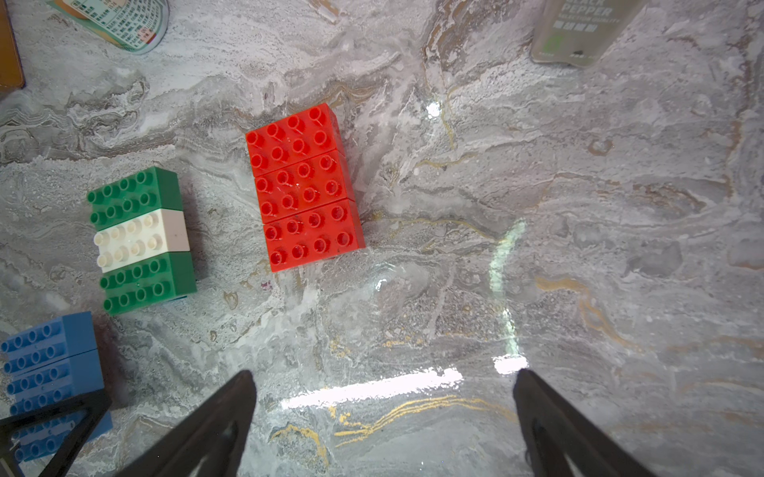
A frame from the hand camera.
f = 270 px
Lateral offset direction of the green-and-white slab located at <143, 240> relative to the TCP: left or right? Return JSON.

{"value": "left"}

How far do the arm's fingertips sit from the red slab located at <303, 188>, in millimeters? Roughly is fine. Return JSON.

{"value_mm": 131}

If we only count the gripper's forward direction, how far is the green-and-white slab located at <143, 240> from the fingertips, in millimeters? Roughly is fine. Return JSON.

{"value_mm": 117}

